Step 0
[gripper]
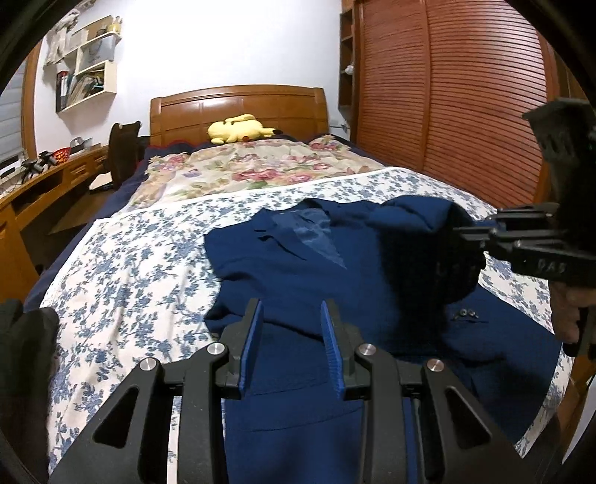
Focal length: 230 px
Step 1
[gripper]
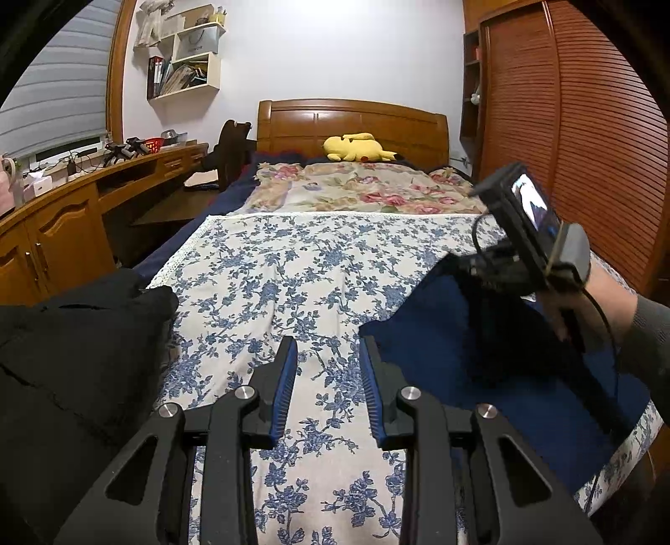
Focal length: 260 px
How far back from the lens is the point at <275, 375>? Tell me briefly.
The point at <275, 375> sits about 0.09 meters away.

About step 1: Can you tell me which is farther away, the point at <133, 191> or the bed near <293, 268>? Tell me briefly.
The point at <133, 191> is further away.

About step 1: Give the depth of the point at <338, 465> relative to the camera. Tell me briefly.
Roughly 0.19 meters from the viewpoint.

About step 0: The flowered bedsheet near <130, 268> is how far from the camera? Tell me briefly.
It's 0.38 meters away.

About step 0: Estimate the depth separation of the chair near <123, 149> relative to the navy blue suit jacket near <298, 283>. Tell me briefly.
Around 0.56 meters deeper.

